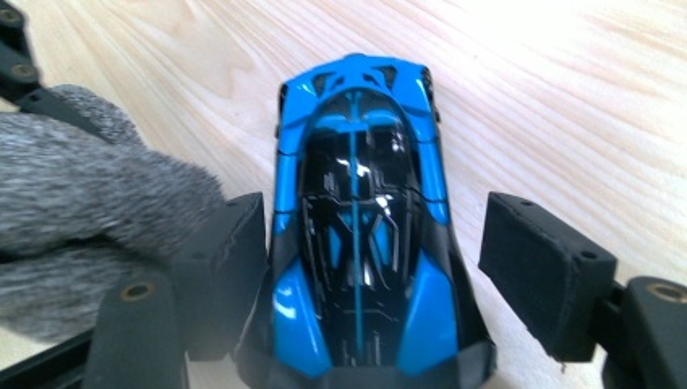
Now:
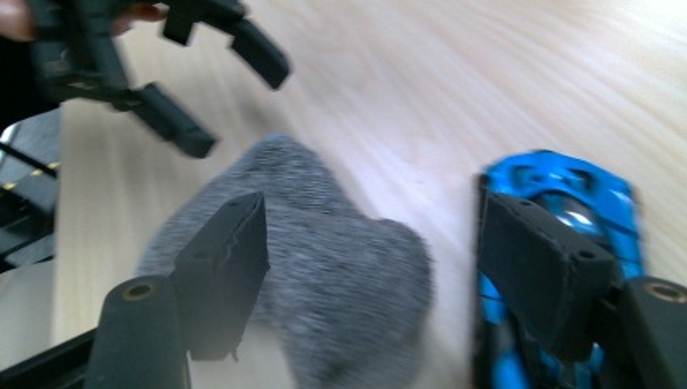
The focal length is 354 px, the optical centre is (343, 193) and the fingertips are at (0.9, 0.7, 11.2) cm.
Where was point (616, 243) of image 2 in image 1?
[416, 128]
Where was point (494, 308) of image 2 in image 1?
[282, 222]
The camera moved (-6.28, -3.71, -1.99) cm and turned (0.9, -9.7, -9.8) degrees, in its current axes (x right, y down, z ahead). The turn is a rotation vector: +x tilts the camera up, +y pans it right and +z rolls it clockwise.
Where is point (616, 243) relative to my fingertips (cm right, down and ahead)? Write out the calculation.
In image 1: (416, 128)
Lens distortion: small
Corrected for the turn = (416, 128) rotated by (-0.9, 9.7, 9.8) degrees = (491, 150)
Disparity in x = 491 − 616 = -125 px
Pixels from centre = 491 − 343 = 148 px
Depth = (focal length × move right − pixels from centre × move ahead) ÷ disparity = (354 × (-6.28) − 148 × (-1.99)) ÷ (-125) = (-2223.12 − (-294.52)) ÷ (-125) = -1928.6 ÷ (-125) = 15.4 cm
Right of the camera ≈ 12.1 cm
Down from the camera ≈ 2.2 cm
Offset = (right, down, depth) − fingertips = (12.1, 2.2, 15.4) − (0.9, 0.7, 11.2) = (11.2, 1.5, 4.2) cm
Would closing now pinch that exact spot? no
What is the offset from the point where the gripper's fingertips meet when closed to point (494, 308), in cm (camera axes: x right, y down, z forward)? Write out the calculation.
In image 1: (282, 222)
Lens distortion: small
Corrected for the turn = (282, 222) rotated by (-0.9, 9.7, 9.8) degrees = (338, 222)
Disparity in x = 338 − 494 = -156 px
Pixels from centre = 338 − 343 = -5 px
Depth = (focal length × move right − pixels from centre × move ahead) ÷ disparity = (354 × (-6.28) − (-5) × (-1.99)) ÷ (-156) = (-2223.12 − 9.95) ÷ (-156) = -2233.07 ÷ (-156) = 14.3 cm
Right of the camera = (x − centre x) × depth ÷ focal length = (494 − 343) × 14.3 ÷ 354 = 6.1 cm
Down from the camera = (y − centre y) × depth ÷ focal length = (308 − 193) × 14.3 ÷ 354 = 4.6 cm
Offset = (right, down, depth) − fingertips = (6.1, 4.6, 14.3) − (0.9, 0.7, 11.2) = (5.2, 3.9, 3.1) cm
Would closing now pinch that exact spot? no
